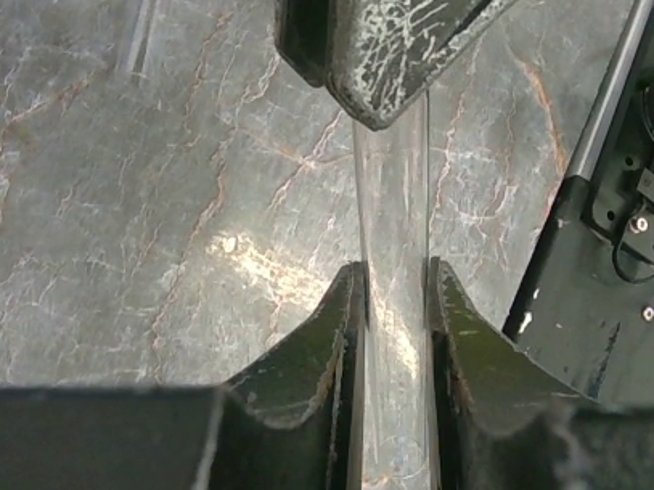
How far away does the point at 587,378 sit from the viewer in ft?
1.157

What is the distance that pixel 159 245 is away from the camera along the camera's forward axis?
29.2 centimetres

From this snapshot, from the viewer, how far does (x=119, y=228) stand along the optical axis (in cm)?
28.7

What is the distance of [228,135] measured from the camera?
307 mm

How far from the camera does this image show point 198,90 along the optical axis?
0.304 metres

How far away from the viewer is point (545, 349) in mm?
347

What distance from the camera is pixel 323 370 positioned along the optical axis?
8.7 cm

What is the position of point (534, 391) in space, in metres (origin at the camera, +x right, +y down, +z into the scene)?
(0.025, 0.018, 0.075)

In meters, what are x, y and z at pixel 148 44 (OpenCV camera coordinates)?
(-0.083, -0.094, 0.300)

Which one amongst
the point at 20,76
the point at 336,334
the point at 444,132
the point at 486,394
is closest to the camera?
the point at 486,394

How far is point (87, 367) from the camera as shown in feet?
0.912

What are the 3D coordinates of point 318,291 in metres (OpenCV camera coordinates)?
(-0.003, 0.022, 0.312)

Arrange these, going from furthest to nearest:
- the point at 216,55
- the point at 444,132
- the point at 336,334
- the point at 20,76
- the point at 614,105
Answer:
1. the point at 614,105
2. the point at 444,132
3. the point at 216,55
4. the point at 20,76
5. the point at 336,334

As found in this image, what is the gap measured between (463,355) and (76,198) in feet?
0.768

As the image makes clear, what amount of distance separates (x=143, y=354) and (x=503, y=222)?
0.651 ft

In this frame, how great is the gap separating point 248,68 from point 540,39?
0.614ft

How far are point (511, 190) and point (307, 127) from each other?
124 mm

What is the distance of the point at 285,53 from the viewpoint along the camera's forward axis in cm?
10.8

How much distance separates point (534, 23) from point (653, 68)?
91 millimetres

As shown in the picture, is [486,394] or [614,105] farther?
[614,105]

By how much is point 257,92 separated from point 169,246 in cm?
8.6

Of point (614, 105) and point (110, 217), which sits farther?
point (614, 105)
